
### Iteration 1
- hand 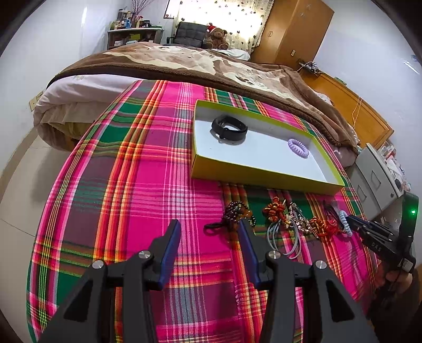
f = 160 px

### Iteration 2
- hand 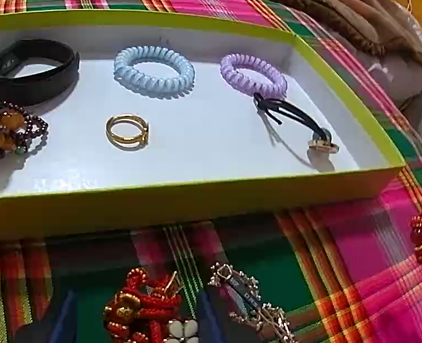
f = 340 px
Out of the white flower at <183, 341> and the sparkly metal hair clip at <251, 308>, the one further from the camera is the sparkly metal hair clip.
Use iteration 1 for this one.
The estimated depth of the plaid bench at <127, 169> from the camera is 168mm.
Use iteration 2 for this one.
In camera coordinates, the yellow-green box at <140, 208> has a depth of 128mm.
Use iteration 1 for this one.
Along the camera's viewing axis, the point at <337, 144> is 650mm out.
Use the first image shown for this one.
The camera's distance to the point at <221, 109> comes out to 268mm.
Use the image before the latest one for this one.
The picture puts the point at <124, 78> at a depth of 405mm.
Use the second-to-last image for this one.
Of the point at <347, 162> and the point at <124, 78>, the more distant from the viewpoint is the point at <347, 162>.
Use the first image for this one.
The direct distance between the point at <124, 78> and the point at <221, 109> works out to 395mm.
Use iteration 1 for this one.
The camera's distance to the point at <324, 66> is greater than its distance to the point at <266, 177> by 994mm.
